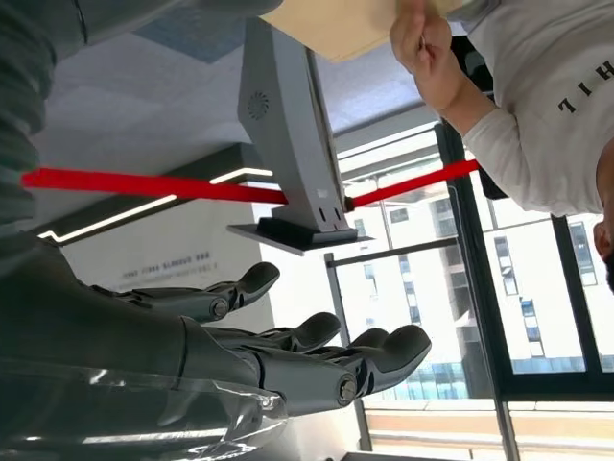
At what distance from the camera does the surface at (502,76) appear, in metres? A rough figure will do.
About 0.84 m.
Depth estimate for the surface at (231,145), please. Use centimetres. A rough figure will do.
345 cm from the camera.
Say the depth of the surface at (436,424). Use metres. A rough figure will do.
Roughly 3.83 m from the viewpoint.
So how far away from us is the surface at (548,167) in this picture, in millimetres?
Maybe 761 mm.
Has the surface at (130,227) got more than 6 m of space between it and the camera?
no
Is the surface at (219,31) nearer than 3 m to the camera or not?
yes
